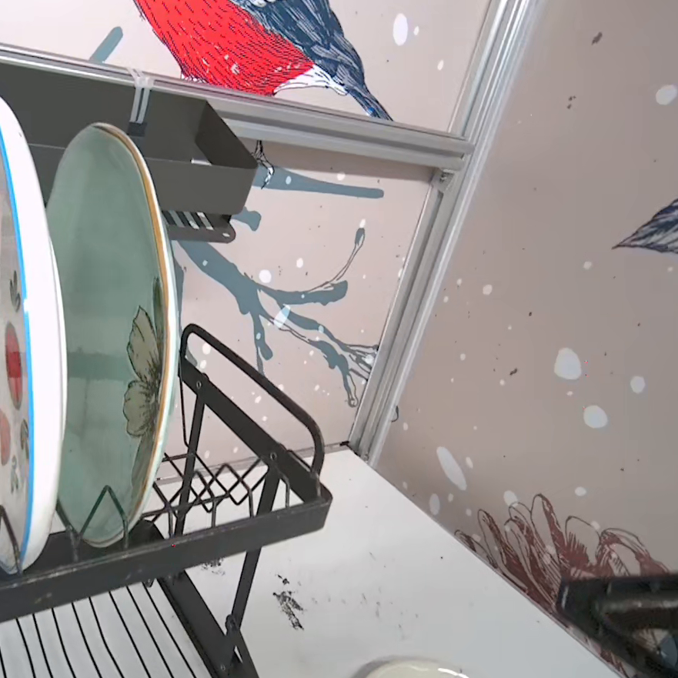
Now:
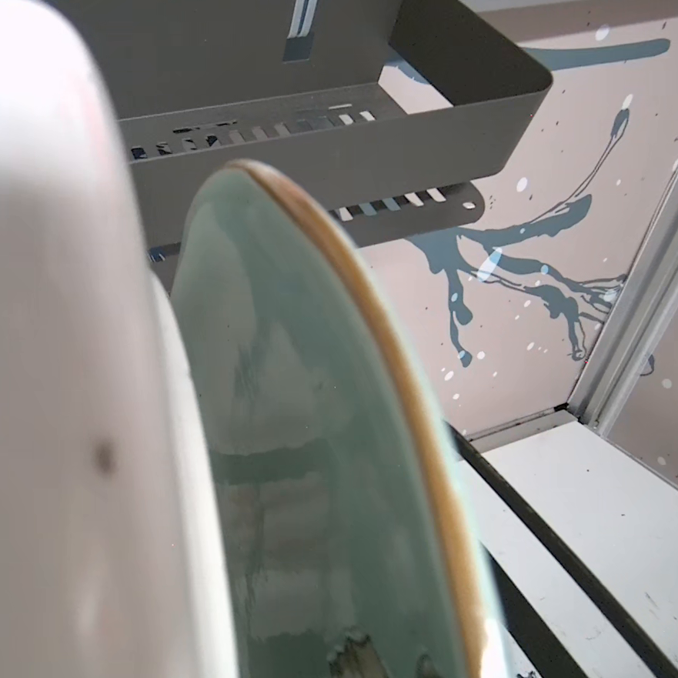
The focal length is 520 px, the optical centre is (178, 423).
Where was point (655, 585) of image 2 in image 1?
[377, 548]
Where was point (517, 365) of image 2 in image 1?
[308, 401]
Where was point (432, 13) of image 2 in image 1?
[213, 127]
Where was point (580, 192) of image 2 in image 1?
[339, 277]
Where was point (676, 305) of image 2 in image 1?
[407, 370]
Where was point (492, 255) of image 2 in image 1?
[283, 309]
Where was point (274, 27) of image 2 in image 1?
[120, 113]
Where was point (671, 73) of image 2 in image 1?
[387, 212]
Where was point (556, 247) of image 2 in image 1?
[328, 314]
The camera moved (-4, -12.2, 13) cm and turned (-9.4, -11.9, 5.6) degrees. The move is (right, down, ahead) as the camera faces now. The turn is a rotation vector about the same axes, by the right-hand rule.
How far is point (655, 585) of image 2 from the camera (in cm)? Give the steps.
Same point in image 1: (377, 548)
Lens distortion: small, but non-square pixels can throw off triangulation
Depth ~ 45.8 cm
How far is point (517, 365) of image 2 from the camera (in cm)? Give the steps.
Same point in image 1: (308, 401)
Lens distortion: small
Corrected for the turn = (308, 401) rotated by (9.4, 11.9, -5.6) degrees = (428, 289)
Parallax in x = 428 - 517 = -89 px
Pixels from centre = 428 - 178 = 250 px
Depth = (focal length * move right - pixels from centre * move ahead) / parallax = (520 * (-4) - 250 * 13) / (-89) = (-2080 - 3250) / (-89) = -5330 / (-89) = 59.9 cm
